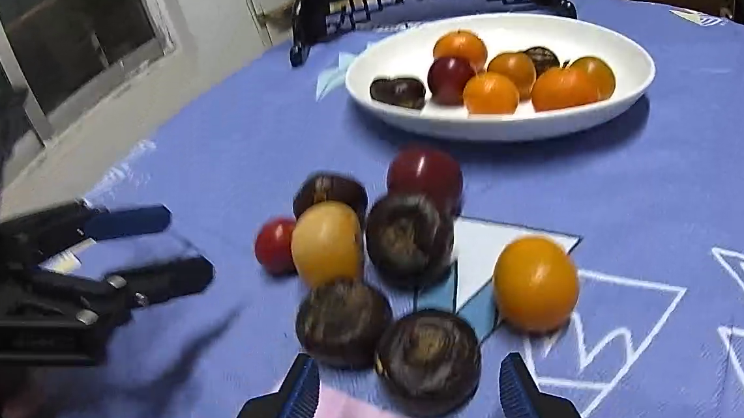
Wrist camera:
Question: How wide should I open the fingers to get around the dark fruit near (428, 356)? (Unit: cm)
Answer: About 4 cm.

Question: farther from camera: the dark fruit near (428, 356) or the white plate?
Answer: The white plate.

